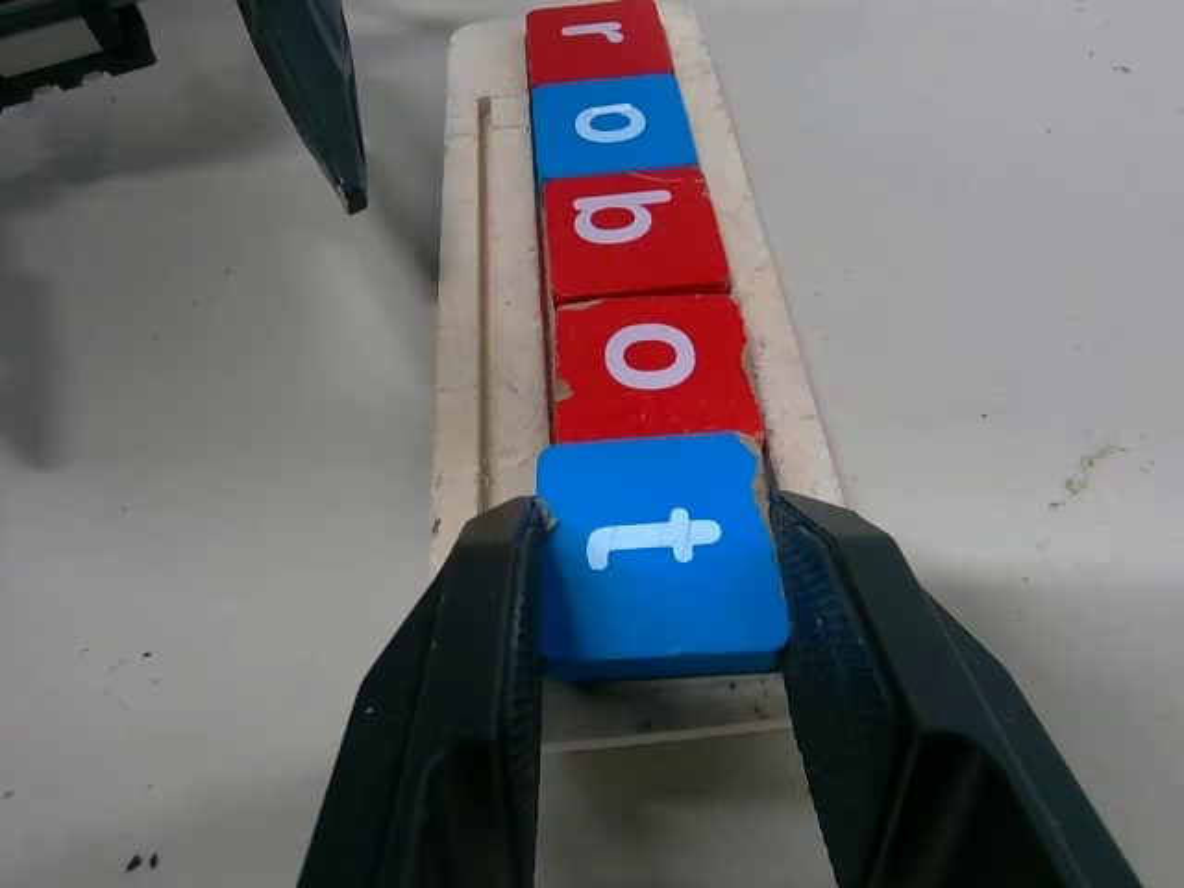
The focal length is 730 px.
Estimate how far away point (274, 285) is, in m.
0.143
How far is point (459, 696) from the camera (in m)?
0.061
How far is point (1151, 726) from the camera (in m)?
0.093
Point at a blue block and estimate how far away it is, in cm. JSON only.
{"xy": [659, 563], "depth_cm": 9.0}
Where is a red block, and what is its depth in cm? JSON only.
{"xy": [648, 365], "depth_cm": 11.3}
